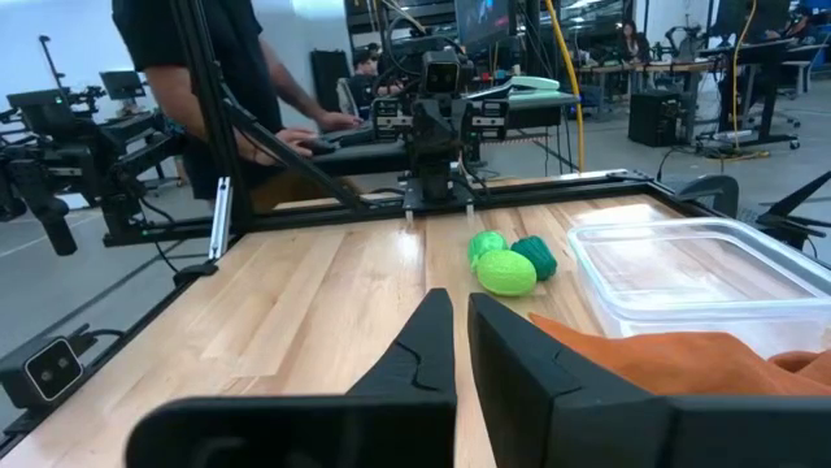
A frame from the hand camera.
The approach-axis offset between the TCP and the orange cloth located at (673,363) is 4.9in.
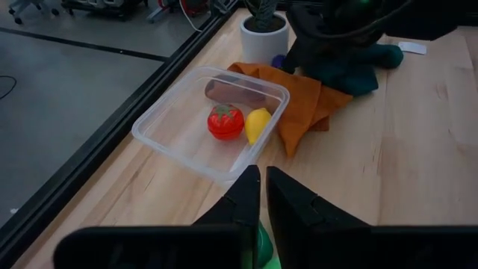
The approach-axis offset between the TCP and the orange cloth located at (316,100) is 10.0in.
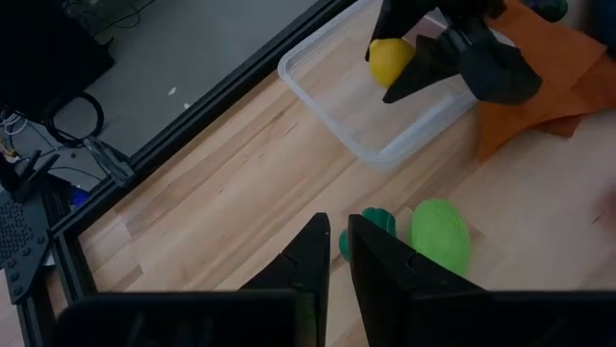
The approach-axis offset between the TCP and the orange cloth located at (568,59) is 7.5in.
